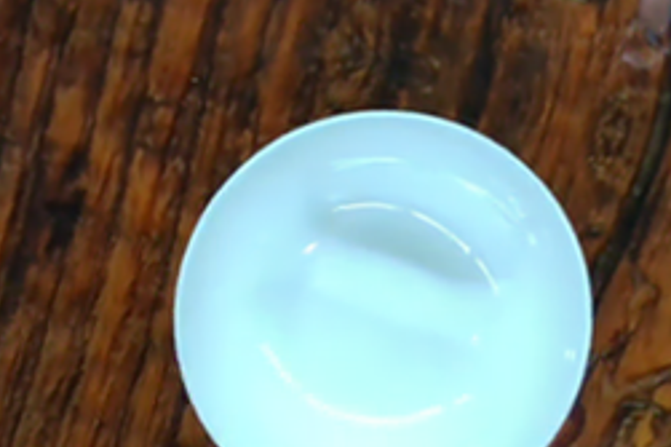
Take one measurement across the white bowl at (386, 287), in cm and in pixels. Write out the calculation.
Real span ≈ 15.4 cm
Opposite edges: (177, 319), (589, 319)
Span in the image = 589 - 177 = 412 px
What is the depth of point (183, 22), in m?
0.512
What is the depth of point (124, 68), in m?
0.511
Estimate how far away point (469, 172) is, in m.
0.465
